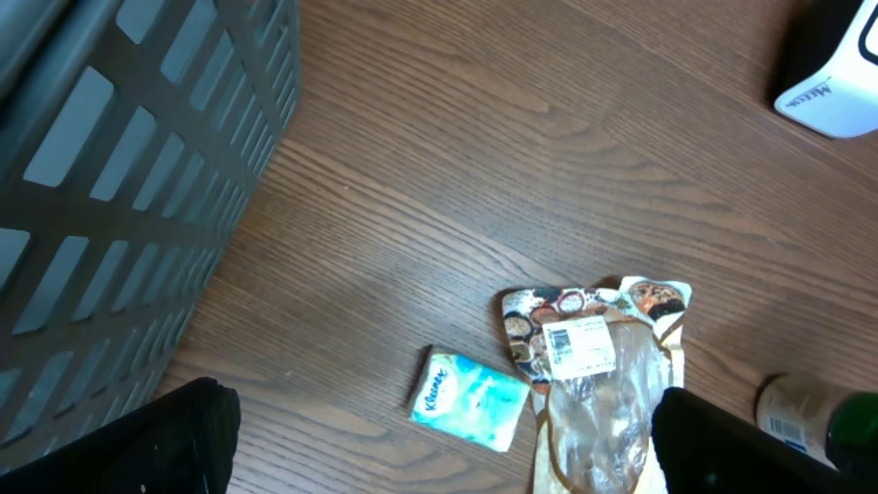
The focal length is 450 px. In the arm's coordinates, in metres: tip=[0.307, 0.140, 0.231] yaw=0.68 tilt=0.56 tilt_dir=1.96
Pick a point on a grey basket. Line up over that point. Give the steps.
Grey basket: at (151, 87)
Where the gripper would land: (380, 319)
Error right in the picture ≈ -0.077 m
Error up in the picture ≈ 0.081 m
Picture right, in the arm's axes = (cos(yaw), sin(yaw)) = (cos(0.68), sin(0.68)) = (0.778, 0.629)
Picture up, in the arm's axes = (-sin(yaw), cos(yaw)) = (-0.629, 0.778)
Move = error right · picture right + error up · picture up = -0.077 · (0.778, 0.629) + 0.081 · (-0.629, 0.778) = (-0.111, 0.015) m
Goal = tip + move = (0.307, 0.140) + (-0.111, 0.015) = (0.196, 0.155) m
Distance to move = √((-0.111)² + 0.015²) = 0.112 m
Already lined up (within 0.02 m)? 0.112 ≥ 0.02, so no
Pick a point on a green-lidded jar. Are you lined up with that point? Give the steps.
Green-lidded jar: at (815, 413)
Where the gripper would land: (380, 319)
Error right in the picture ≈ 0.316 m
Error up in the picture ≈ -0.066 m
Picture right, in the arm's axes = (cos(yaw), sin(yaw)) = (cos(0.68), sin(0.68)) = (0.778, 0.629)
Picture up, in the arm's axes = (-sin(yaw), cos(yaw)) = (-0.629, 0.778)
Move = error right · picture right + error up · picture up = 0.316 · (0.778, 0.629) + (-0.066) · (-0.629, 0.778) = (0.287, 0.147) m
Goal = tip + move = (0.307, 0.140) + (0.287, 0.147) = (0.594, 0.287) m
Distance to move = √(0.287² + 0.147²) = 0.322 m
Lined up (within 0.02 m)? 0.322 ≥ 0.02, so no
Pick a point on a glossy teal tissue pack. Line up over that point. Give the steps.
Glossy teal tissue pack: at (468, 398)
Where the gripper would land: (380, 319)
Error right in the picture ≈ 0.060 m
Error up in the picture ≈ -0.052 m
Picture right, in the arm's axes = (cos(yaw), sin(yaw)) = (cos(0.68), sin(0.68)) = (0.778, 0.629)
Picture up, in the arm's axes = (-sin(yaw), cos(yaw)) = (-0.629, 0.778)
Move = error right · picture right + error up · picture up = 0.060 · (0.778, 0.629) + (-0.052) · (-0.629, 0.778) = (0.079, -0.003) m
Goal = tip + move = (0.307, 0.140) + (0.079, -0.003) = (0.386, 0.137) m
Distance to move = √(0.079² + (-0.003)²) = 0.079 m
Already lined up (within 0.02 m)? 0.079 ≥ 0.02, so no
